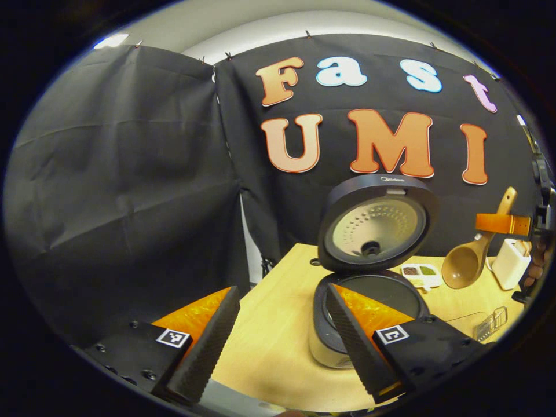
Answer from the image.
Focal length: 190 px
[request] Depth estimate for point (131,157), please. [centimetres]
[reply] 46.9
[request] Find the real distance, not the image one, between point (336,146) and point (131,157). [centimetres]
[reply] 83.0
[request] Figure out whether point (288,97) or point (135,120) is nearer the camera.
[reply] point (135,120)
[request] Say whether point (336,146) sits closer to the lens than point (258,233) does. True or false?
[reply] true
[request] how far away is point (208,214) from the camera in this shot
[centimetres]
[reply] 85.4
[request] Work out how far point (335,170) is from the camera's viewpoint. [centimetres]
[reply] 79.8
